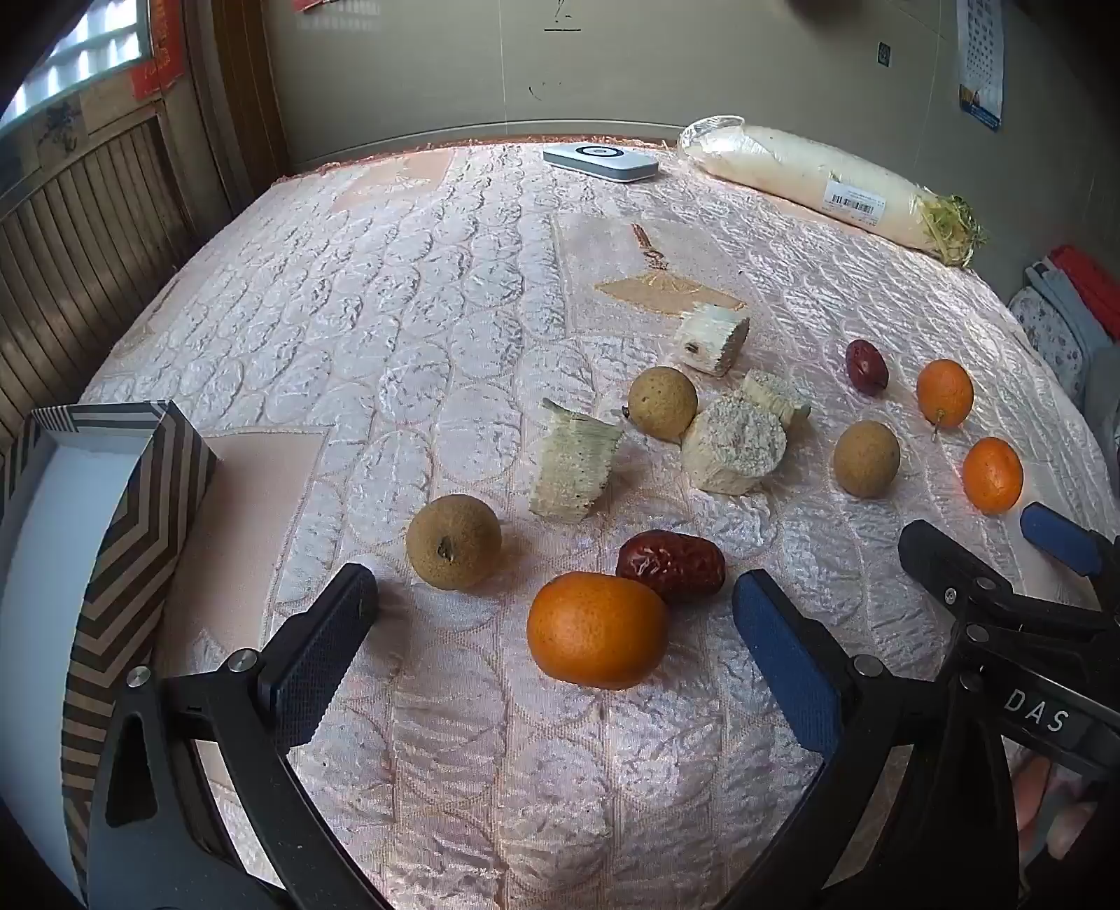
Operator: Which horizontal direction does the red date take toward the brown longan in this image, right or left?
Robot: left
Operator: Is the gripper opening of 0.5 inches wide enough to fit around the brown longan? Yes or no?
Robot: No.
